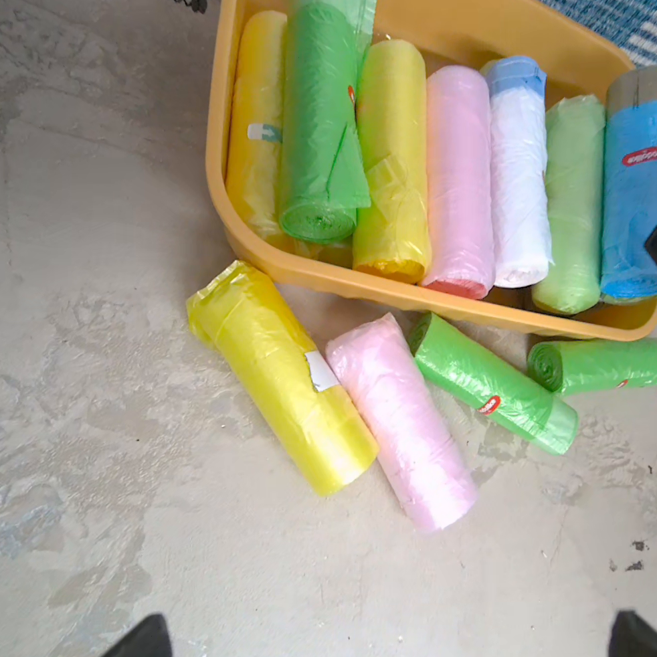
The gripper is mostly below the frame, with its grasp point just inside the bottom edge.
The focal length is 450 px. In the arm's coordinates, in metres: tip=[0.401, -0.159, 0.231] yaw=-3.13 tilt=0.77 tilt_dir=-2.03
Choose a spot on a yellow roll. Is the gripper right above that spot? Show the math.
Yellow roll: at (237, 311)
Going straight down, the gripper lands at: (258, 528)
Gap right in the image ≈ -0.024 m
Gap up in the image ≈ 0.115 m
Image right, in the arm's axes = (cos(yaw), sin(yaw)) = (cos(-3.13), sin(-3.13)) = (-1.000, -0.012)
Image up, in the arm's axes = (-sin(yaw), cos(yaw)) = (0.012, -1.000)
Move = gap right × image right + gap up × image up = -0.024 × (-1.000, -0.012) + 0.115 × (0.012, -1.000) = (0.025, -0.115) m
New position = tip + move = (0.401, -0.159) + (0.025, -0.115) = (0.426, -0.274) m
Length of the move = √(0.025² + (-0.115)²) = 0.118 m
Lined up (within 0.02 m)? 0.118 ≥ 0.02, so no
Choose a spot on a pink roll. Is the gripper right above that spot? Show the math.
Pink roll: at (367, 356)
Going straight down, the gripper lands at: (258, 528)
Gap right in the image ≈ 0.054 m
Gap up in the image ≈ 0.098 m
Image right, in the arm's axes = (cos(yaw), sin(yaw)) = (cos(-3.13), sin(-3.13)) = (-1.000, -0.012)
Image up, in the arm's axes = (-sin(yaw), cos(yaw)) = (0.012, -1.000)
Move = gap right × image right + gap up × image up = 0.054 × (-1.000, -0.012) + 0.098 × (0.012, -1.000) = (-0.053, -0.099) m
New position = tip + move = (0.401, -0.159) + (-0.053, -0.099) = (0.348, -0.258) m
Length of the move = √((-0.053)² + (-0.099)²) = 0.112 m
Lined up (within 0.02 m)? 0.112 ≥ 0.02, so no
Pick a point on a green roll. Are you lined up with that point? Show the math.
Green roll: at (461, 366)
Going straight down, the gripper lands at: (258, 528)
Gap right in the image ≈ 0.123 m
Gap up in the image ≈ 0.099 m
Image right, in the arm's axes = (cos(yaw), sin(yaw)) = (cos(-3.13), sin(-3.13)) = (-1.000, -0.012)
Image up, in the arm's axes = (-sin(yaw), cos(yaw)) = (0.012, -1.000)
Move = gap right × image right + gap up × image up = 0.123 × (-1.000, -0.012) + 0.099 × (0.012, -1.000) = (-0.122, -0.100) m
New position = tip + move = (0.401, -0.159) + (-0.122, -0.100) = (0.279, -0.259) m
Length of the move = √((-0.122)² + (-0.100)²) = 0.158 m
Lined up (within 0.02 m)? 0.158 ≥ 0.02, so no
